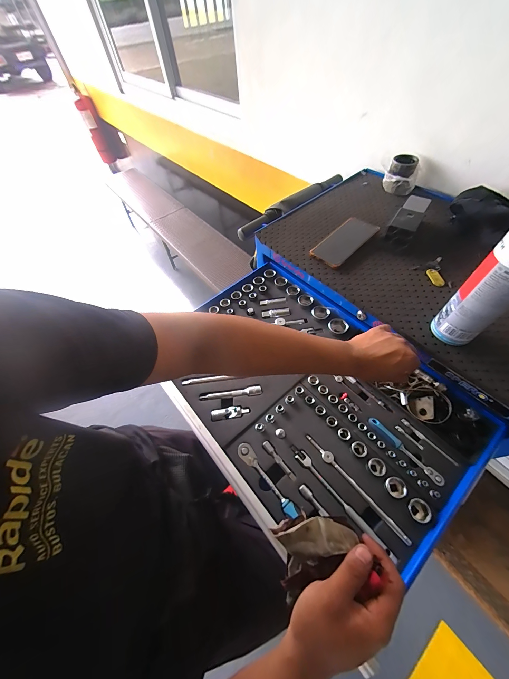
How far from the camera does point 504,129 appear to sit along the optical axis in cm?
53.5

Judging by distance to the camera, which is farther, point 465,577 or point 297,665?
point 465,577

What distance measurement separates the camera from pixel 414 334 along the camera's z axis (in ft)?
1.466

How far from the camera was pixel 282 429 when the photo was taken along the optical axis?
45.0 cm

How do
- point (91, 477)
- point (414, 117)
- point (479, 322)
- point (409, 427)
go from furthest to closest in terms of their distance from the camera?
point (414, 117) → point (409, 427) → point (479, 322) → point (91, 477)

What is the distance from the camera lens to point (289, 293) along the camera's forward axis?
61.8cm

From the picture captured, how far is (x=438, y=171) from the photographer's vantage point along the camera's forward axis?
642 millimetres

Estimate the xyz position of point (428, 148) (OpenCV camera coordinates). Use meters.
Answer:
(0.445, -0.490, 0.635)

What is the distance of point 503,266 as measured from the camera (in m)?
0.309

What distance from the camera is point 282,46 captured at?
2.907ft

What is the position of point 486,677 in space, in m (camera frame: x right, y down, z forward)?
(0.751, 1.094, 0.803)

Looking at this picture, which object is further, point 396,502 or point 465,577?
point 465,577

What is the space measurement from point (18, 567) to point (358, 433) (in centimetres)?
43.6

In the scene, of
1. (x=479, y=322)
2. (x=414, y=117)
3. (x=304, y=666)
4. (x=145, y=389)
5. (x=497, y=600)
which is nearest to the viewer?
(x=304, y=666)

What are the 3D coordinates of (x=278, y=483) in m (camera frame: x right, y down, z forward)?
(0.040, 0.237, 0.407)

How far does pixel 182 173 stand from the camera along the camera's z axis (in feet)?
5.952

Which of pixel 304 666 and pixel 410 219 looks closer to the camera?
pixel 304 666

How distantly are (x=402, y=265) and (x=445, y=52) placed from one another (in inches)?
19.41

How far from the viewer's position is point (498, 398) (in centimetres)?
38.0

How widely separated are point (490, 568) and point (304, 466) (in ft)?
3.767

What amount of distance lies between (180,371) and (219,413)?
19.8 centimetres

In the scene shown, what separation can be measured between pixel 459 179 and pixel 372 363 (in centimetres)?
59.9

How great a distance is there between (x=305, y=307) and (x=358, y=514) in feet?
1.325
